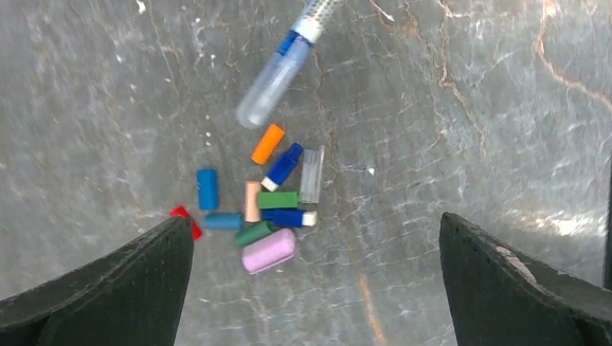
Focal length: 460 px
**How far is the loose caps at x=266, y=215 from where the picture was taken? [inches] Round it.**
I'd estimate 14 inches.

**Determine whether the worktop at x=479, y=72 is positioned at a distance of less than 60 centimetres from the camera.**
Yes

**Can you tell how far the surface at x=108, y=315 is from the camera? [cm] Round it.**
Close to 9 centimetres.

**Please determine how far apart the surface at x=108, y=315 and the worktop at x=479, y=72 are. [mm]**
That's roughly 288 millimetres.

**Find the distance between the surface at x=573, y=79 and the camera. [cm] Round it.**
30 centimetres from the camera.

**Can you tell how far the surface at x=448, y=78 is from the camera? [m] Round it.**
0.32 metres, roughly.

